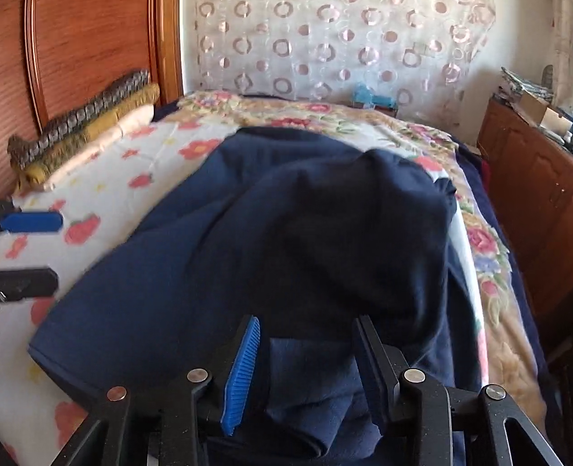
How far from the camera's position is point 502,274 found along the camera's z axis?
1.653ft

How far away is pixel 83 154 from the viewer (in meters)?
0.385

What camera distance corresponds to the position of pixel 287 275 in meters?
0.185

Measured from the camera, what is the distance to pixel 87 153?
39.2 cm

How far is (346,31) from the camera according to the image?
1555mm

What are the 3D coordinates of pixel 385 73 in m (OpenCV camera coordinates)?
(0.679, -1.163, 1.674)

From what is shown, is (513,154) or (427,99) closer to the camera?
(513,154)

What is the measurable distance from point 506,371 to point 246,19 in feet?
7.824

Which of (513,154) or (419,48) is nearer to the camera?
(513,154)

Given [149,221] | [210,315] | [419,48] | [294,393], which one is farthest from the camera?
[419,48]

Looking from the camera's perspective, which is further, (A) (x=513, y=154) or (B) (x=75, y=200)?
(A) (x=513, y=154)

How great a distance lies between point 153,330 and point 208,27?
237.0cm

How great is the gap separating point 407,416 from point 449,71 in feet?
7.030

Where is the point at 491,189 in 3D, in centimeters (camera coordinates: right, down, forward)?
(131.2, -31.1, 143.3)

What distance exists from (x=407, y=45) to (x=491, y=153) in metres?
0.938

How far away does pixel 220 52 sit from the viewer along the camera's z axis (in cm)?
185.4

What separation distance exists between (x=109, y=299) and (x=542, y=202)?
1.508m

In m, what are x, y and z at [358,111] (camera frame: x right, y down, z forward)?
(0.370, -0.646, 1.338)

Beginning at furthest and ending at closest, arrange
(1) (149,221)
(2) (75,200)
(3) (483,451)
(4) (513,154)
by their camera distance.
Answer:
1. (4) (513,154)
2. (2) (75,200)
3. (1) (149,221)
4. (3) (483,451)

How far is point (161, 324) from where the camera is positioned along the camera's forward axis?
17.7cm

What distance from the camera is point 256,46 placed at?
1775mm

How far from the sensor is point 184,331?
17.4 centimetres

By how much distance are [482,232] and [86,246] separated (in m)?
0.847
